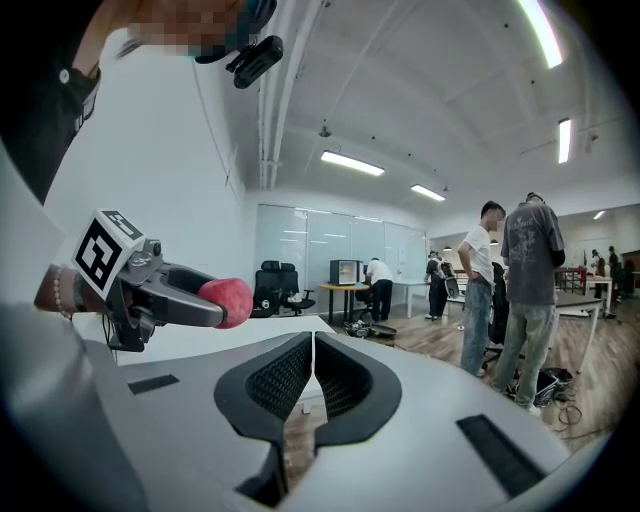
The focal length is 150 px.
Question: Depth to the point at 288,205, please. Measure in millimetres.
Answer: 2902 millimetres, roughly.

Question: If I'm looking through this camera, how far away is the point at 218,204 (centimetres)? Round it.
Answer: Approximately 135 centimetres.

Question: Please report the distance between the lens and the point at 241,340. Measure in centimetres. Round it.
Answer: 58 centimetres.

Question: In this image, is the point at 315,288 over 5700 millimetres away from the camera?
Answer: no

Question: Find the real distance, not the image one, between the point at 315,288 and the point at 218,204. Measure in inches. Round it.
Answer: 90 inches

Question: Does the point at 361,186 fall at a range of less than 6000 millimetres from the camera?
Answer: yes

